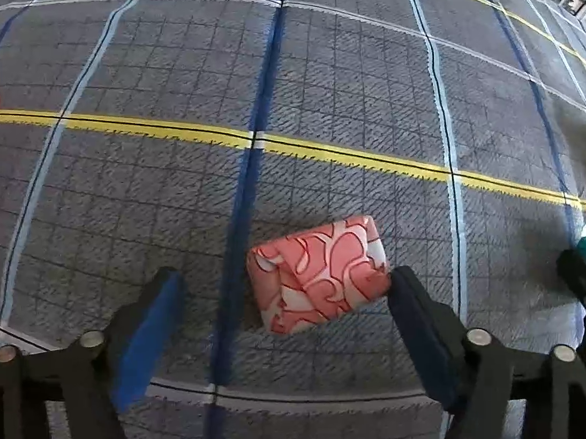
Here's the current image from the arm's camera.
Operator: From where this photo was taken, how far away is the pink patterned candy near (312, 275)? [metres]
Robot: 0.103 m
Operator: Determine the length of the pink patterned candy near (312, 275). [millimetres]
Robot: 47 mm
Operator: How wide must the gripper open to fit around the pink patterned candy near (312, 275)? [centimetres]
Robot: 3.1 cm
